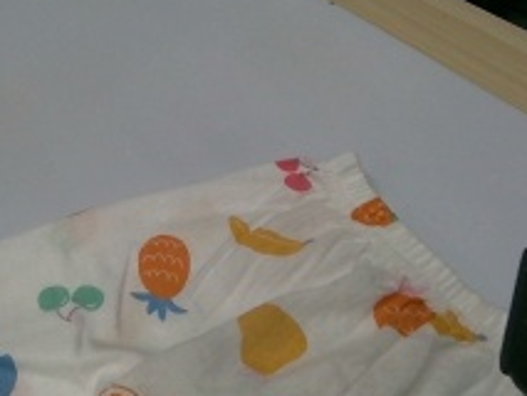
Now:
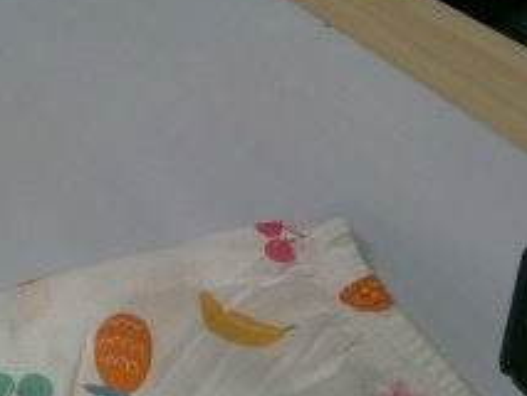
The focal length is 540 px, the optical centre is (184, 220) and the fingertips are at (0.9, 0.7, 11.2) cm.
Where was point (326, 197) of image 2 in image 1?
[335, 140]
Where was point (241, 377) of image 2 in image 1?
[269, 278]
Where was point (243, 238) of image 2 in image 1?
[265, 173]
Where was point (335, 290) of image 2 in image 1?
[347, 211]
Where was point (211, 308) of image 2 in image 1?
[240, 228]
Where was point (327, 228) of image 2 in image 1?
[338, 161]
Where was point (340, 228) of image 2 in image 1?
[349, 161]
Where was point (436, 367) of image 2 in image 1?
[434, 266]
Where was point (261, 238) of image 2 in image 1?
[280, 173]
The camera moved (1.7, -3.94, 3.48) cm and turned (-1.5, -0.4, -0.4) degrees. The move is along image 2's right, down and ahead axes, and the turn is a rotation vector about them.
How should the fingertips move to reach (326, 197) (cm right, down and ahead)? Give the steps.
In image 1: (335, 140)
Lens distortion: small
Without the rotation = (335, 140) rotated by (1.5, 0.4, 0.4) degrees = (340, 126)
Shift in y = 126 − 197 = -71 px
Pixels from centre = 126 − 220 = -94 px
Depth = (focal length × move down − pixels from centre × move ahead) / shift = (540 × (-3.94) − (-94) × 3.48) / (-71) = (-2127.6 − (-327.12)) / (-71) = -1800.48 / (-71) = 25.4 cm
Right of the camera = (x − centre x) × depth / focal length = (326 − 184) × 25.4 / 540 = 6.7 cm
Down from the camera = (y − centre y) × depth / focal length = (197 − 220) × 25.4 / 540 = -1.1 cm
Offset = (right, down, depth) − fingertips = (6.7, -1.1, 25.4) − (0.9, 0.7, 11.2) = (5.8, -1.8, 14.2) cm
Between the fingers? no
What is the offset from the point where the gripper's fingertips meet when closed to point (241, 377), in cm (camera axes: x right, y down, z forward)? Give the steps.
In image 1: (269, 278)
Lens distortion: small
Without the rotation = (269, 278) rotated by (1.5, 0.4, 0.4) degrees = (272, 264)
Shift in y = 264 − 377 = -113 px
Pixels from centre = 264 − 220 = 44 px
Depth = (focal length × move down − pixels from centre × move ahead) / shift = (540 × (-3.94) − 44 × 3.48) / (-113) = (-2127.6 − 153.12) / (-113) = -2280.72 / (-113) = 20.2 cm
Right of the camera = (x − centre x) × depth / focal length = (241 − 184) × 20.2 / 540 = 2.1 cm
Down from the camera = (y − centre y) × depth / focal length = (377 − 220) × 20.2 / 540 = 5.9 cm
Offset = (right, down, depth) − fingertips = (2.1, 5.9, 20.2) − (0.9, 0.7, 11.2) = (1.2, 5.2, 9.0) cm
Between the fingers? no
